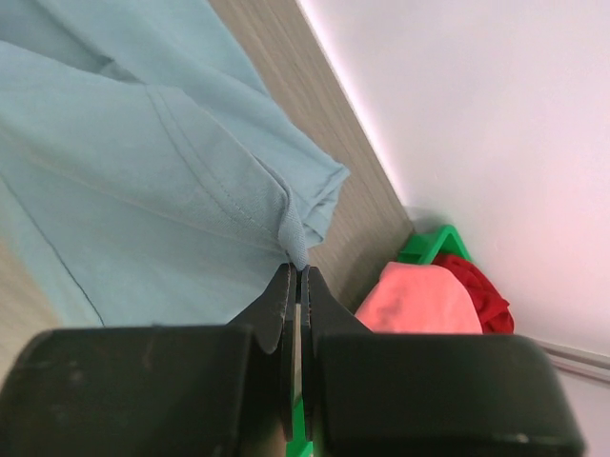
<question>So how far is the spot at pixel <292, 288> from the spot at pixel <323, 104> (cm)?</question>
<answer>37.3 centimeters</answer>
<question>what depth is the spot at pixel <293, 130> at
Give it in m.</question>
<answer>0.408 meters</answer>
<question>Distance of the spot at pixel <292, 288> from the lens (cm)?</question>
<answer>11.5 centimeters</answer>
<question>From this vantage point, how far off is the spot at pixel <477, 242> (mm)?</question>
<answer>516 millimeters</answer>
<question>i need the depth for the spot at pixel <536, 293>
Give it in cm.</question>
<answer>51.1 centimeters</answer>
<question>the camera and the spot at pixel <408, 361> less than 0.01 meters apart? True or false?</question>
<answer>false</answer>
